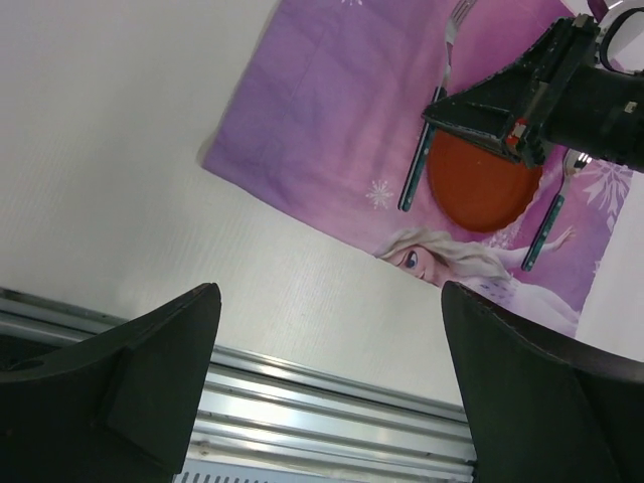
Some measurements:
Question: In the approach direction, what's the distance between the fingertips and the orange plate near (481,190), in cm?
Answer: 28.4 centimeters

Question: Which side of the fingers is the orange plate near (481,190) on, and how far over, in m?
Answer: 0.188 meters right

